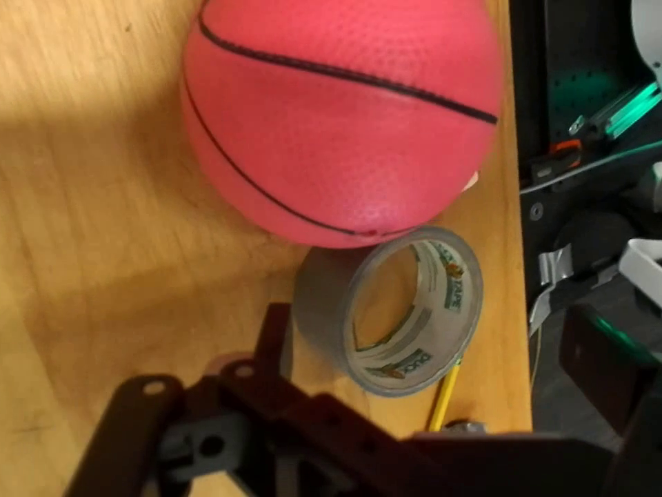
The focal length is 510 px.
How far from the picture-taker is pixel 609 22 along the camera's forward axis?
0.52 meters

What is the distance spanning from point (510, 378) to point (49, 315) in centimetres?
31.0

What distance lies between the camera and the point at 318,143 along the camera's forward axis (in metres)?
0.16

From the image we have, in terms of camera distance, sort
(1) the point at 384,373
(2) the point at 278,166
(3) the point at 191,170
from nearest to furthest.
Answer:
(2) the point at 278,166 < (3) the point at 191,170 < (1) the point at 384,373

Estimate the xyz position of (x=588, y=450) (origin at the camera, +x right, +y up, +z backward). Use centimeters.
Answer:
(4.8, -3.7, -9.3)

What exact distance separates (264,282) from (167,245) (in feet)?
0.18

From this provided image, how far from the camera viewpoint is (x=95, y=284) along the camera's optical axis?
22.6 centimetres

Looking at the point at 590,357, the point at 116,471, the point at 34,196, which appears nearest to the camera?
the point at 116,471

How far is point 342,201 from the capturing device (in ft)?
0.56

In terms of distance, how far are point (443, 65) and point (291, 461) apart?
0.12 meters

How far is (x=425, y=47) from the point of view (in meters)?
0.16

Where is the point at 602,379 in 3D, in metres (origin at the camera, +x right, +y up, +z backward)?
(0.074, -0.036, -0.137)

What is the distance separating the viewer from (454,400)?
0.35 meters

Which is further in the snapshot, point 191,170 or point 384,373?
point 384,373

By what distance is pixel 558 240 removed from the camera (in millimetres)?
578

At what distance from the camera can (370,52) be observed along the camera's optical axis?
0.498ft

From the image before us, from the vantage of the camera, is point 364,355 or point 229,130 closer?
point 229,130

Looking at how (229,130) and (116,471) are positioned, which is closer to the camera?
(116,471)

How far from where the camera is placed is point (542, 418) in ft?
6.76

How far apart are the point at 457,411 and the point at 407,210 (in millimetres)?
230

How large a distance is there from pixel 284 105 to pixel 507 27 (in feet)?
0.70

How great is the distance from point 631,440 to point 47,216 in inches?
8.48

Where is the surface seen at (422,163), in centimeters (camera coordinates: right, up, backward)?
(3.1, 2.9, -17.0)
